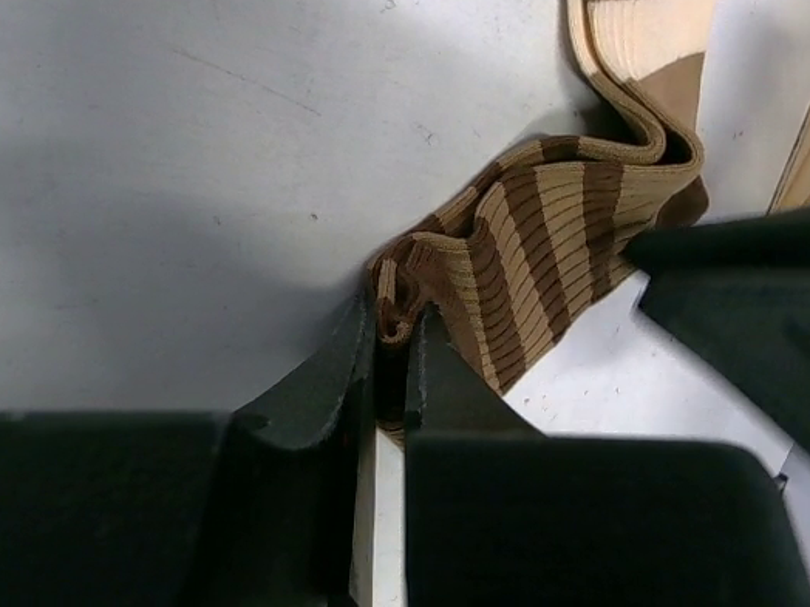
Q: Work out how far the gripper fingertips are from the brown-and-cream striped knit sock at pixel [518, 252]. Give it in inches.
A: ~1.8 inches
